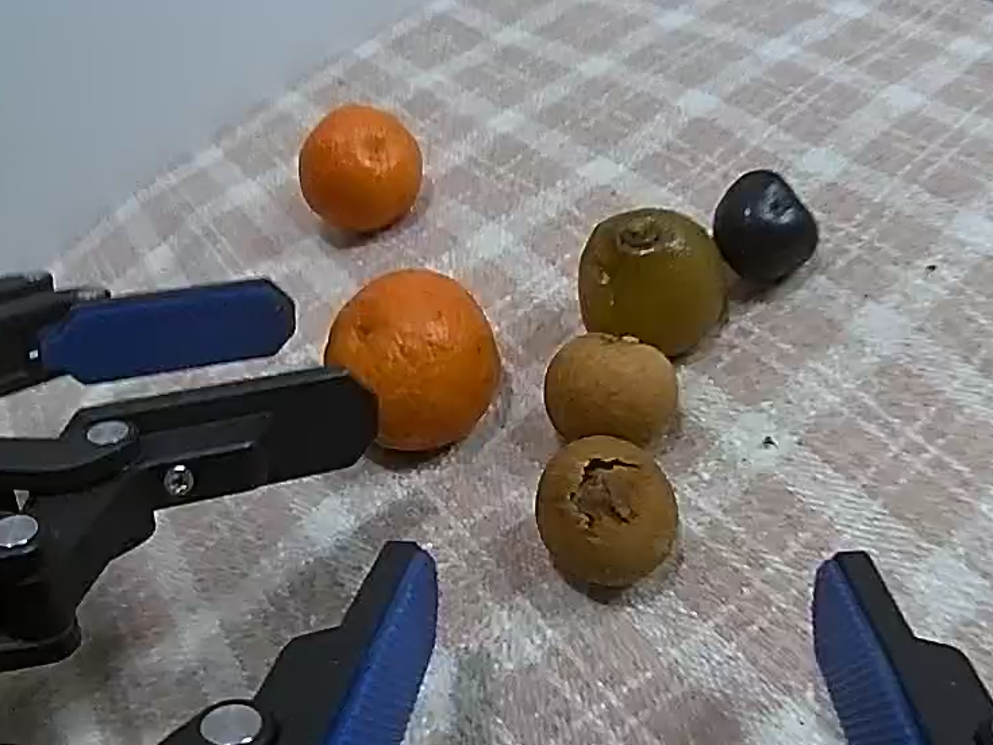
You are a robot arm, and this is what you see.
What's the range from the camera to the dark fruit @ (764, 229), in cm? 18.2 centimeters
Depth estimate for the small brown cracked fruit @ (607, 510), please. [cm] 13.9 centimeters
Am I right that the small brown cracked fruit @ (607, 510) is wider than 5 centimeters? no
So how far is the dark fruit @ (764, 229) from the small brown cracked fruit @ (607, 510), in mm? 77 millimeters
